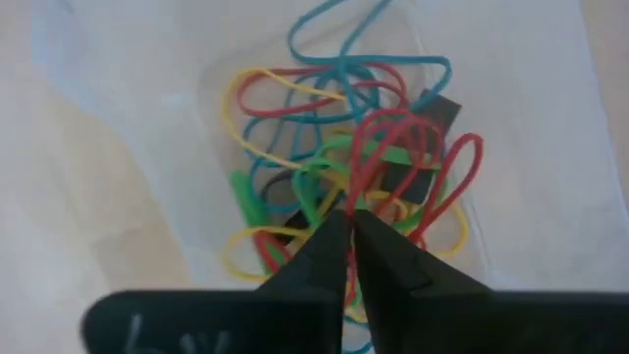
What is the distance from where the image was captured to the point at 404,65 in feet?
0.521

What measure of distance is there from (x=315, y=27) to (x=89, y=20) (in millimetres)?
111

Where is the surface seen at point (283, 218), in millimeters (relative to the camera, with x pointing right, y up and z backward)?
(-14, -21, -159)

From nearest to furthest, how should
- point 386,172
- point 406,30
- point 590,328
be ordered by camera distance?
point 590,328 < point 386,172 < point 406,30

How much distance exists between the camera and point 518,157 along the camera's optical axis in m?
0.167

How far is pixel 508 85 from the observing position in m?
0.162

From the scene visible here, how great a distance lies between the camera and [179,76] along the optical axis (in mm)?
160

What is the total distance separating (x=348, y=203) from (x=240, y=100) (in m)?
0.077

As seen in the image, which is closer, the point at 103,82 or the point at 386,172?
the point at 386,172

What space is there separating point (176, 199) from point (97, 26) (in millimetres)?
93

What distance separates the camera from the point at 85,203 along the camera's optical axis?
0.553ft

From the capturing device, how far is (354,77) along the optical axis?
0.158 m

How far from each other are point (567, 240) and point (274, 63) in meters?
0.183

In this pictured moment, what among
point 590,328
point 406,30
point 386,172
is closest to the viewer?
point 590,328

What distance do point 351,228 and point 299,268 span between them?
43mm

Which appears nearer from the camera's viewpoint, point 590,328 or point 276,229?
point 590,328

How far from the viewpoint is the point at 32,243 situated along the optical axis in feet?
0.562

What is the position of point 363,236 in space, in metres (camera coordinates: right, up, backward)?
(0.014, -0.016, -0.088)

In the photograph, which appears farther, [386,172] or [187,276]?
[187,276]

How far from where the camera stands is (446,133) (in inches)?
5.91

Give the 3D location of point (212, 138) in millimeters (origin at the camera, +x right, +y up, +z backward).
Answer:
(-51, 20, -164)

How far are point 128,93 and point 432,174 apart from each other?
152mm

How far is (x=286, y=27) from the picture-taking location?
157mm
